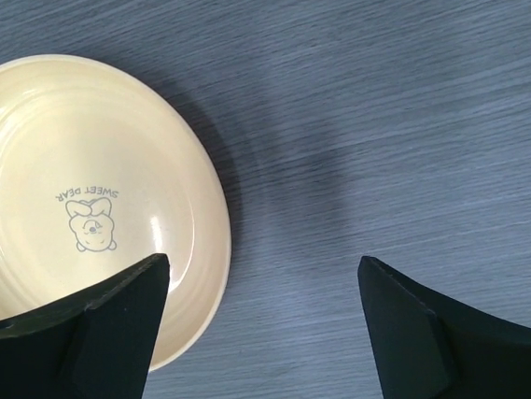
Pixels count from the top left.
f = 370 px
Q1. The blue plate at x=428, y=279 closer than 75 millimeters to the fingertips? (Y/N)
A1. No blue plate in view, so I can't say.

Q2. Check whether the camera can see a yellow plate. (Y/N)
A2. Y

